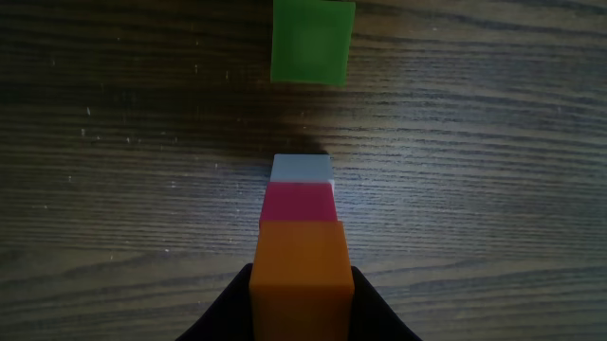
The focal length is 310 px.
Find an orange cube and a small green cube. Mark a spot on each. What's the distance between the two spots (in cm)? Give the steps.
Orange cube: pixel (300, 284), depth ≈ 7.7 cm
Small green cube: pixel (313, 23), depth ≈ 9.6 cm
Gap across the image ≈ 7.5 cm
Depth gap = 9.6 − 7.7 = 1.9 cm
Distance = √(gap across the image² + depth gap²) = √(7.5² + 1.9²) = 7.7 cm
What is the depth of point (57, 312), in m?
0.188
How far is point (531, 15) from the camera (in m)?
0.121
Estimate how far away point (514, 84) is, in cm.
13.2
